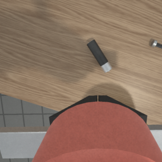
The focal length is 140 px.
Current distance from fingertips to the bolt? Tell me briefly. Measured from the fingertips, the bolt is 5.0 inches away.
how much further does the gripper need to advance to be level with the battery
Answer in a sentence. The gripper's remaining advance to be level with the battery is 2.7 inches.
How much should the hand move in the plane at right angles to the fingers to point right at the battery? Answer in a sentence. The in-plane displacement between the gripper axis and the battery amounts to 0.1 inches to the right and 1.3 inches up.
